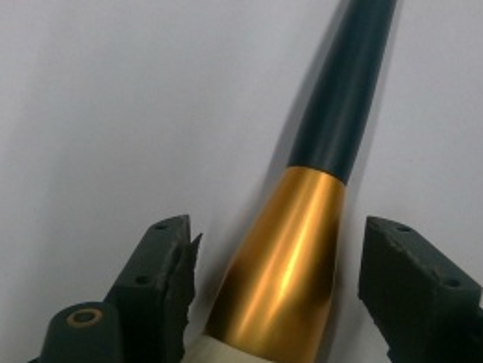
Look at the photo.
End to end, the gold ferrule at (271, 310) spans about 1.8 in.
